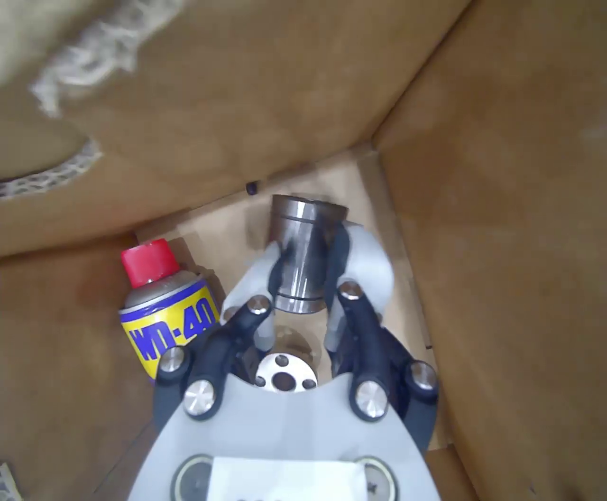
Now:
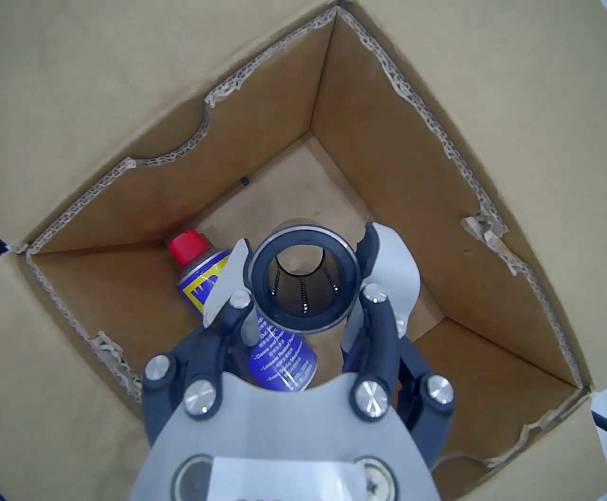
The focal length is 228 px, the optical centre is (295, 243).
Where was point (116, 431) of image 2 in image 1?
out of view
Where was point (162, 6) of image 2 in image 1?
out of view
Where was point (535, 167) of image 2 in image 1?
out of view
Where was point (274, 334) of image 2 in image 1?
hidden
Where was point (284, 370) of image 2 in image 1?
hidden
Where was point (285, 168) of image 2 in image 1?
[311, 184]
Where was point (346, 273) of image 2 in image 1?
moved
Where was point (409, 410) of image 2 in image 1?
on the gripper
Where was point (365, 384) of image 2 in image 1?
on the gripper
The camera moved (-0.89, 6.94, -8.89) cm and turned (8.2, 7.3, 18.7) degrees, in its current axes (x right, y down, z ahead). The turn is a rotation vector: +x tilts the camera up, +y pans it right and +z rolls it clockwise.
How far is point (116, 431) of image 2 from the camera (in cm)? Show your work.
Match in image 1: out of view, so can't triangulate
Estimated depth ≈ 11.8 cm
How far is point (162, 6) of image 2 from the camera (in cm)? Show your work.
Match in image 1: out of view, so can't triangulate
Estimated depth ≈ 10.2 cm
